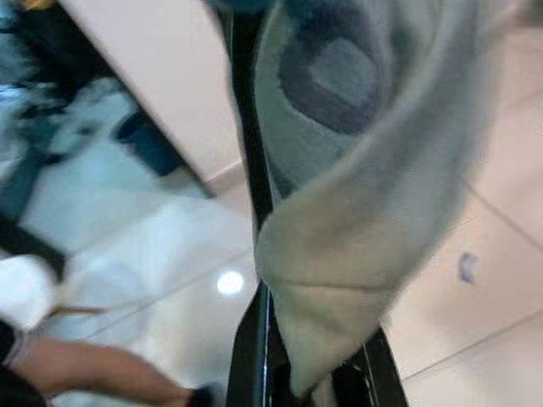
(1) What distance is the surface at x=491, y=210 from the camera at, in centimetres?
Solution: Approximately 89.0 centimetres.
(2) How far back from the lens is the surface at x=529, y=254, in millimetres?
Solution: Its depth is about 801 millimetres.
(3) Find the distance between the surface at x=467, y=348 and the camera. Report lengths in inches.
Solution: I'd estimate 29.4 inches.
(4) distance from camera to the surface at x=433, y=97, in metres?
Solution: About 0.062 metres from the camera.
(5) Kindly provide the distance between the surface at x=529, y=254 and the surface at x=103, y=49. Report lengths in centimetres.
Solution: Close to 122.3 centimetres.
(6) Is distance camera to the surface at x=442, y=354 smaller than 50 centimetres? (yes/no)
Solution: No
